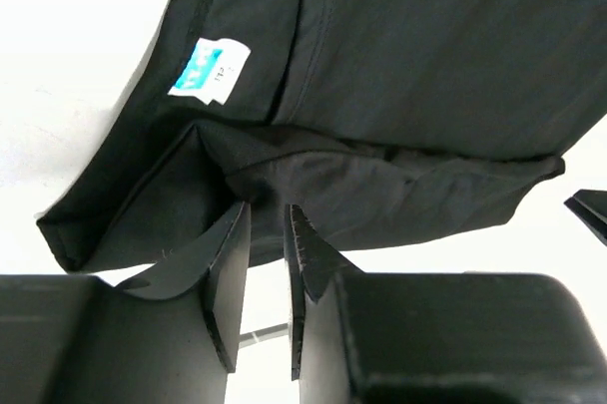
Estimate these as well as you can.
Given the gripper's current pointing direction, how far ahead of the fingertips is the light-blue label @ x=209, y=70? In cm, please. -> around 4.4 cm
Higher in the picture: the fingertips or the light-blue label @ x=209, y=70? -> the light-blue label @ x=209, y=70
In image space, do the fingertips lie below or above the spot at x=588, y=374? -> above
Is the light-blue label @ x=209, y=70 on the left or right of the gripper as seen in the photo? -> left
